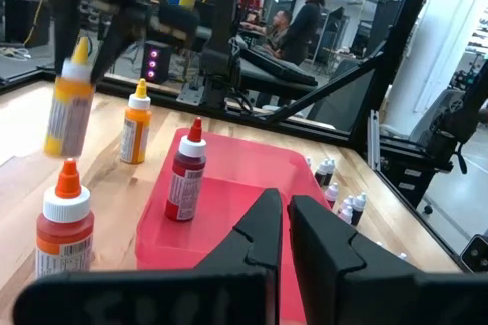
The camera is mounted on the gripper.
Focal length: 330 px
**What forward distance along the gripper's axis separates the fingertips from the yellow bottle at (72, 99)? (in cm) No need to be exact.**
21

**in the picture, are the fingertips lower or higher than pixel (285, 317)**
Higher

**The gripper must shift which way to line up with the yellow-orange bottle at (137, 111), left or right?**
left

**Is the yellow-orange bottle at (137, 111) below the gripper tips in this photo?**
No

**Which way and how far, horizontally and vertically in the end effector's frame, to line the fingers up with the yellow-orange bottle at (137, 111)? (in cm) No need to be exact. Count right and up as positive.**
-18, -5

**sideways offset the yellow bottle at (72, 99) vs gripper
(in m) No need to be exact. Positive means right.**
-0.19

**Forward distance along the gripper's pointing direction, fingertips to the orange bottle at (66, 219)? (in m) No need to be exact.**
0.10

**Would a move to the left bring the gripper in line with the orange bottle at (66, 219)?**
Yes

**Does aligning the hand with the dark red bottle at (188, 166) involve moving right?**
No

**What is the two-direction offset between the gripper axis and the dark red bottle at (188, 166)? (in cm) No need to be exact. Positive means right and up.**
-9, -9

